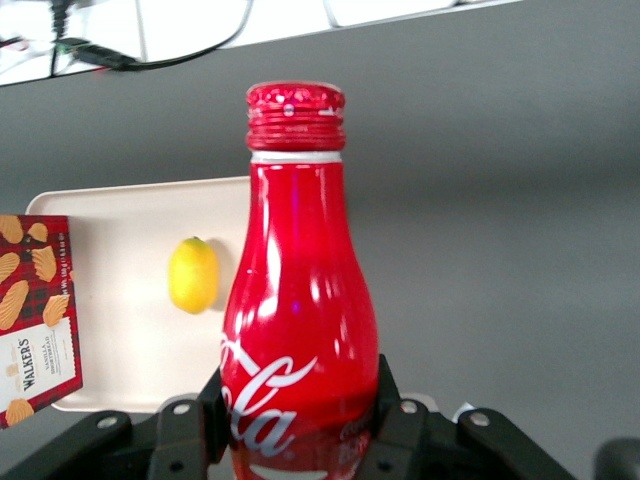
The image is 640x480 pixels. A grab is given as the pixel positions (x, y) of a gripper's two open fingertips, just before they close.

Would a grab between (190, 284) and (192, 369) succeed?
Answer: No

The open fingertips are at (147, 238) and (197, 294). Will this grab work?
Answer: No

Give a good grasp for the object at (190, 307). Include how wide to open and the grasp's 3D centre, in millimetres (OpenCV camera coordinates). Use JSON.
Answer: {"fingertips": [[197, 233], [200, 318]], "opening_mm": 90, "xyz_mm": [-132, 37, 403]}

